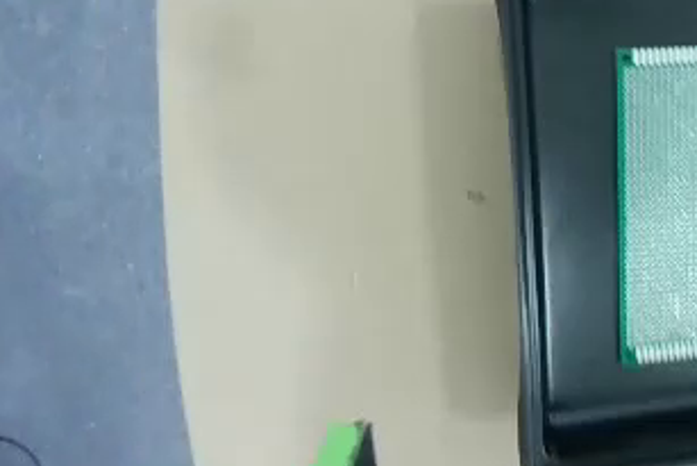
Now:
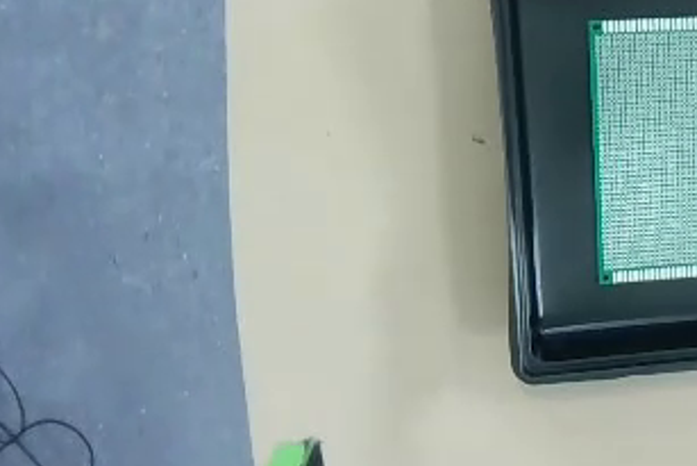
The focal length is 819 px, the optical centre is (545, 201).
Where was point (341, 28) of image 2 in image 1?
[303, 55]
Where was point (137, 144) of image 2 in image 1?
[78, 146]
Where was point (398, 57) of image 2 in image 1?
[376, 93]
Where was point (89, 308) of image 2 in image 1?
[32, 319]
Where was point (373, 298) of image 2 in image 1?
[348, 385]
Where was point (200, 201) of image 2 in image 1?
[146, 206]
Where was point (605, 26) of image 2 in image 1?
[635, 55]
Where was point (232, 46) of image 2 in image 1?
[166, 78]
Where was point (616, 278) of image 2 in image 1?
[641, 356]
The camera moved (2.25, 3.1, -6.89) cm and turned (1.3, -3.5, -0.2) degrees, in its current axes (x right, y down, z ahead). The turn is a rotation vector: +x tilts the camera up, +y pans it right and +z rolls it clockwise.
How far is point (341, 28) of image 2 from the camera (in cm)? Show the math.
Match in image 1: (303, 55)
Lens distortion: too large to triangulate
Depth by eye ≈ 33.9 cm
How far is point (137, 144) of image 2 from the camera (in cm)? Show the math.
Match in image 1: (78, 146)
Lens distortion: too large to triangulate
Depth by eye ≈ 117.5 cm
